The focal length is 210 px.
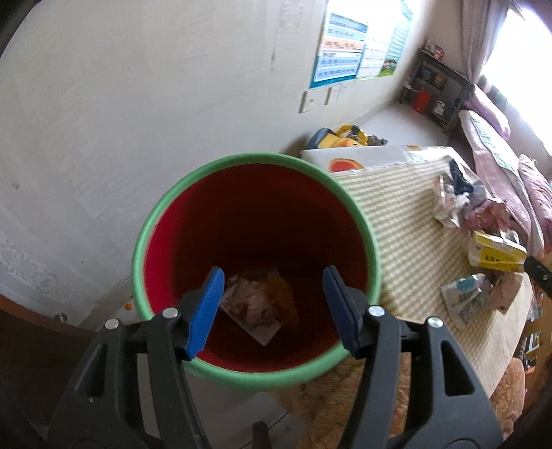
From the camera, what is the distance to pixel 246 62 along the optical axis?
37.1cm

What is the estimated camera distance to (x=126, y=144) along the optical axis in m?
0.295

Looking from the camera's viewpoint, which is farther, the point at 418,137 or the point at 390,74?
the point at 418,137

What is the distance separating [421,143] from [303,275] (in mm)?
1712

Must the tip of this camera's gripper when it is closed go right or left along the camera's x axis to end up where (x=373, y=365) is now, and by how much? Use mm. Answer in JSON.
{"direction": "right", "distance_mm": 30}

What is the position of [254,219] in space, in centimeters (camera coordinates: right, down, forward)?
(-3.0, 0.3, 31.0)

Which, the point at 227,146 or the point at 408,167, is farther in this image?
the point at 227,146

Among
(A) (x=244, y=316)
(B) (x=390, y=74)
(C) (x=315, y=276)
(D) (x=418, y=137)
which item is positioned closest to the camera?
(A) (x=244, y=316)

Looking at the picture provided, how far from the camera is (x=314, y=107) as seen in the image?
2.347 ft

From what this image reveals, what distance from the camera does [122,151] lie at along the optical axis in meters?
0.297

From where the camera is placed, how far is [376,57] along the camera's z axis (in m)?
0.795

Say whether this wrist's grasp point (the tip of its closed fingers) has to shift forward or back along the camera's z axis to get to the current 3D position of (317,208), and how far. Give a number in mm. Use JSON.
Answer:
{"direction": "forward", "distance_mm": 133}

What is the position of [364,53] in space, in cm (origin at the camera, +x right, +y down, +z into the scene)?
(40.1, -73.4, 67.9)

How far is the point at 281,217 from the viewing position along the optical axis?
0.304 metres

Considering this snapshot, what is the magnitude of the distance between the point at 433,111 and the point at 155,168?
8.767 ft

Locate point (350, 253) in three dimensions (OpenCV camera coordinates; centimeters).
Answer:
(8.5, 4.1, 22.4)

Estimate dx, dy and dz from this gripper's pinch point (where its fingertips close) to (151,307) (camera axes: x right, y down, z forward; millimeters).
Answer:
(-104, 41, 15)

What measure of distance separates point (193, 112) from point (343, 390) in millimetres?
478

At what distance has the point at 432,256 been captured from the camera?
234 millimetres

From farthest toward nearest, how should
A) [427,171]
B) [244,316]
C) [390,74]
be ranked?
[390,74] > [427,171] > [244,316]

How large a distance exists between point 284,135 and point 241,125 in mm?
225

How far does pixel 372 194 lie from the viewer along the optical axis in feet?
0.929

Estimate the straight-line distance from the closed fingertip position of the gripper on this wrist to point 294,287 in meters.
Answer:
0.204

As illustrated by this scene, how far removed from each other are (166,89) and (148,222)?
254 mm

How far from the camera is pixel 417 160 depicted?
0.362 m

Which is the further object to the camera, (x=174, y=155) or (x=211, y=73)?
(x=174, y=155)

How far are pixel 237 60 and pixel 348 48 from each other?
0.532 m
